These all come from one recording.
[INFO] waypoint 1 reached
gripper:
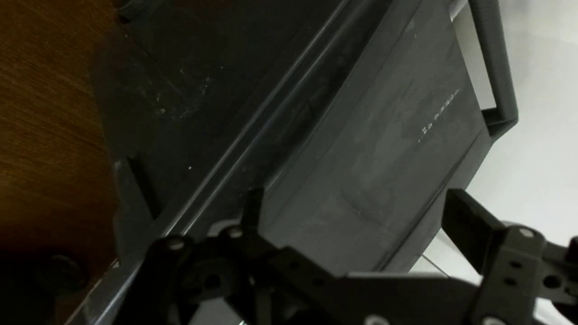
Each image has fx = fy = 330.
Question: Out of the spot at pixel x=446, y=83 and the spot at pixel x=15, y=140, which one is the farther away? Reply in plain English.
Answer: Measured from the camera, the farther of the spot at pixel x=446, y=83 and the spot at pixel x=15, y=140 is the spot at pixel x=15, y=140.

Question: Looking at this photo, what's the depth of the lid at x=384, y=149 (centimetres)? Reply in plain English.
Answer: The depth of the lid at x=384, y=149 is 44.2 centimeters.

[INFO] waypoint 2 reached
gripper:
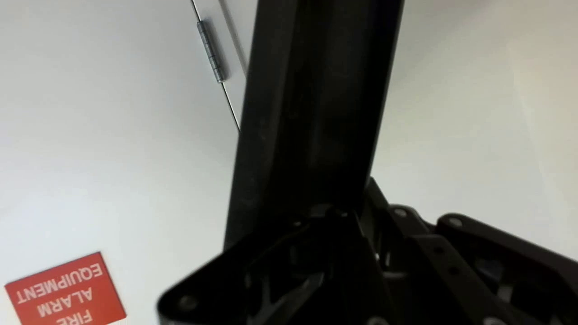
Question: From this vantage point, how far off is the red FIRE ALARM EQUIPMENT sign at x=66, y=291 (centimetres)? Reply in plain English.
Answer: The red FIRE ALARM EQUIPMENT sign at x=66, y=291 appears at a camera distance of 67.1 centimeters.

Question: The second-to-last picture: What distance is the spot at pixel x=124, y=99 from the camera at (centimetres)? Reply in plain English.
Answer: The picture puts the spot at pixel x=124, y=99 at a depth of 74.3 centimeters.

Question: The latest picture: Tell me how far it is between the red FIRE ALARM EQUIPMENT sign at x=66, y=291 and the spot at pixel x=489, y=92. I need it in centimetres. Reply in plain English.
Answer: The actual distance between the red FIRE ALARM EQUIPMENT sign at x=66, y=291 and the spot at pixel x=489, y=92 is close to 94.3 centimeters.

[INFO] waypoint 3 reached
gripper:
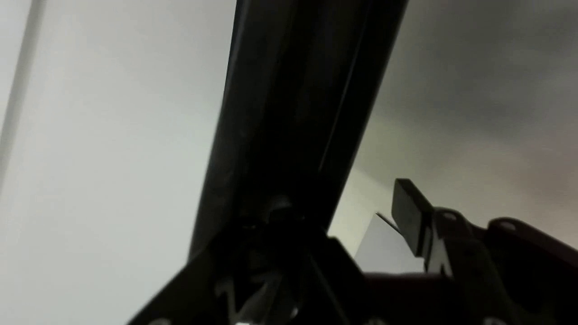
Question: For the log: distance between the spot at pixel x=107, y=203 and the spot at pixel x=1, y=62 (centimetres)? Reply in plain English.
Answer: Between the spot at pixel x=107, y=203 and the spot at pixel x=1, y=62, the distance is 27.3 centimeters.

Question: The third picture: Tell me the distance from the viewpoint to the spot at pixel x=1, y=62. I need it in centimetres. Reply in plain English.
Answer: The spot at pixel x=1, y=62 lies at roughly 51.6 centimeters from the camera.

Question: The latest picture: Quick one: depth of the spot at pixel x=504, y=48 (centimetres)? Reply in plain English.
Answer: Along the camera's viewing axis, the spot at pixel x=504, y=48 is 37.5 centimeters out.

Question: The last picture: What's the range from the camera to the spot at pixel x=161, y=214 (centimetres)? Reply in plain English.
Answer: The estimated depth of the spot at pixel x=161, y=214 from the camera is 64.1 centimeters.

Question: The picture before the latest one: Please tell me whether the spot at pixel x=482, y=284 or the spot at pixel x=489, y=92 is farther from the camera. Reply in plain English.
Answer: Of the spot at pixel x=482, y=284 and the spot at pixel x=489, y=92, the one sitting further away is the spot at pixel x=489, y=92.

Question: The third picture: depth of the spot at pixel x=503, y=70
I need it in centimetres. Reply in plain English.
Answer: Judging by eye, the spot at pixel x=503, y=70 is 37.8 centimeters from the camera.

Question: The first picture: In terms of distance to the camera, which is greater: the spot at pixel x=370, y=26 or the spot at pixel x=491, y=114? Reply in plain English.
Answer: Out of the spot at pixel x=370, y=26 and the spot at pixel x=491, y=114, the one further from the camera is the spot at pixel x=491, y=114.

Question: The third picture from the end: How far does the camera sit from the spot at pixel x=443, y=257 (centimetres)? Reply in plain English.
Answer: The camera depth at the spot at pixel x=443, y=257 is 69.1 centimeters.

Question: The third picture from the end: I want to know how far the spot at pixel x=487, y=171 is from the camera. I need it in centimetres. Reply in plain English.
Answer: Along the camera's viewing axis, the spot at pixel x=487, y=171 is 74.1 centimeters out.

